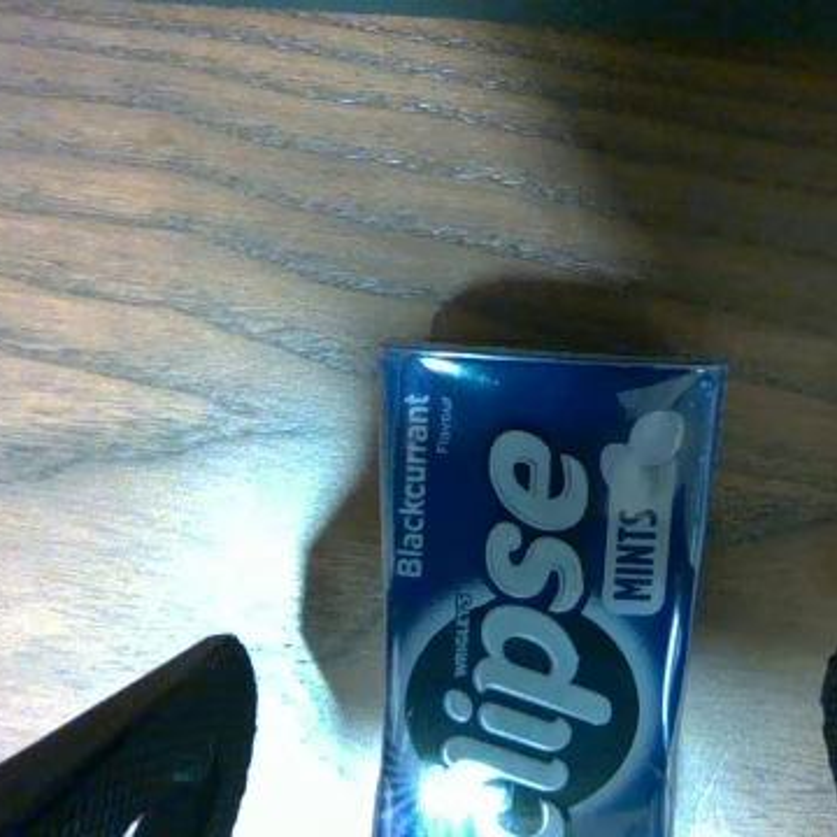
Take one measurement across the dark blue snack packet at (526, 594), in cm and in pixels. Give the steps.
True size ~ 3.4 cm
Edge pixels: (390, 591), (694, 599)
Apparent size = sqrt((694 - 390)**2 + (599 - 591)**2) = 304 px
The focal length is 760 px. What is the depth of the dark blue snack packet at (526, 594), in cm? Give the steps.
Depth = focal length * true size / apparent size = 760 * 3.4 / 304 = 8.5 cm
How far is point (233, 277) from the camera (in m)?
0.107
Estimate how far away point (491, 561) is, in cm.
8.3
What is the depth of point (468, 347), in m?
0.106
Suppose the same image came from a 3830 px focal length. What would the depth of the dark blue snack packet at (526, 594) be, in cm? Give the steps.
Depth = focal length * true size / apparent size = 3830 * 3.4 / 304 = 42.8 cm
